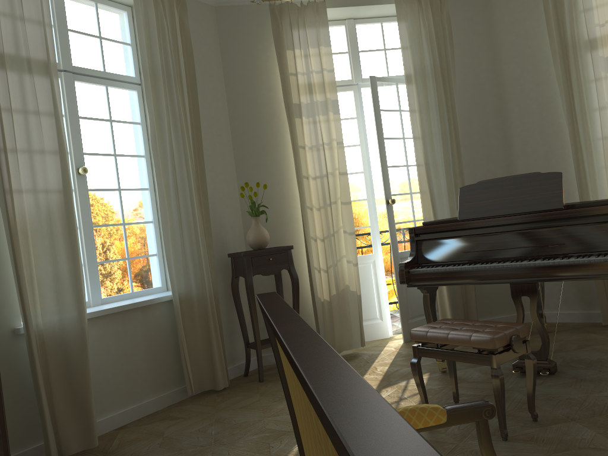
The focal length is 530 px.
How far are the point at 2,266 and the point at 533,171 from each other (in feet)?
15.6

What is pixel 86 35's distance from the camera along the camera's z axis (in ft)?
14.1

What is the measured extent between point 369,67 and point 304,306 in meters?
2.61

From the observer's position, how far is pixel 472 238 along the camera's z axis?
3789 mm

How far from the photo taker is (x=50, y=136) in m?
3.42

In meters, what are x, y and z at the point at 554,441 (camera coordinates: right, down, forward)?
(1.29, 1.10, 2.70)

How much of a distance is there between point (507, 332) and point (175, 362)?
8.61 ft

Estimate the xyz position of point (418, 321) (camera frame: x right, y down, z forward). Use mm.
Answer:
(1177, 958, 5396)

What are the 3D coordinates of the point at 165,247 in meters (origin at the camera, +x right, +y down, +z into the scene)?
(-1.08, 0.15, 4.09)

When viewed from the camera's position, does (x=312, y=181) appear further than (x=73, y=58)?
Yes

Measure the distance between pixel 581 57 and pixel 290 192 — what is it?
298 cm

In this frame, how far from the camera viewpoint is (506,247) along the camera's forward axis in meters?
3.60

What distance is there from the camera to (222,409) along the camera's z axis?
389 cm

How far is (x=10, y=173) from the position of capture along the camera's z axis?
3251 millimetres

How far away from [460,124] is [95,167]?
3.53 metres

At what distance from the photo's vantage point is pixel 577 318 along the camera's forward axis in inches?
203

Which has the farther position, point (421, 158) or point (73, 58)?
point (421, 158)

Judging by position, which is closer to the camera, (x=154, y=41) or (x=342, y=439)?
(x=342, y=439)

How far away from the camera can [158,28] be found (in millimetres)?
4279

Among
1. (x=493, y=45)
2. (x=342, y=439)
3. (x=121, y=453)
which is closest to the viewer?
(x=342, y=439)

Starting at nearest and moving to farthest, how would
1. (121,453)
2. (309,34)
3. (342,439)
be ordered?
(342,439)
(121,453)
(309,34)

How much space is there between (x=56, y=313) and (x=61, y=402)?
1.84 ft

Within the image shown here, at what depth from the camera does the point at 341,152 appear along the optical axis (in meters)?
5.04
